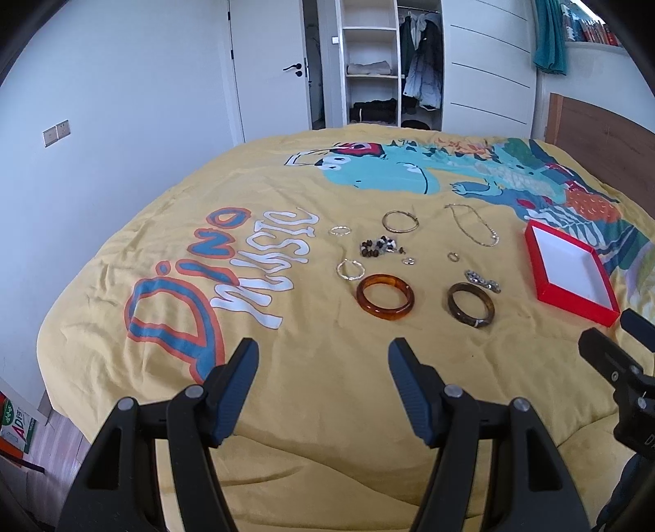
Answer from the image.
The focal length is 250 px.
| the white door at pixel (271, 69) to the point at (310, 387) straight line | 2193 millimeters |
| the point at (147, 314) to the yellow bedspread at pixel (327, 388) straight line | 278 millimeters |
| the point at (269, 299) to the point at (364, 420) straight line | 185 millimeters |
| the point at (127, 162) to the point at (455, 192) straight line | 1659 millimeters |
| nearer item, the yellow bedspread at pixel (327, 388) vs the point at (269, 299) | the yellow bedspread at pixel (327, 388) |
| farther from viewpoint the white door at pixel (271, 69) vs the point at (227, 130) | the point at (227, 130) |
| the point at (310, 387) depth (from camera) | 229 millimeters |
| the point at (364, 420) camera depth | 202 millimeters |
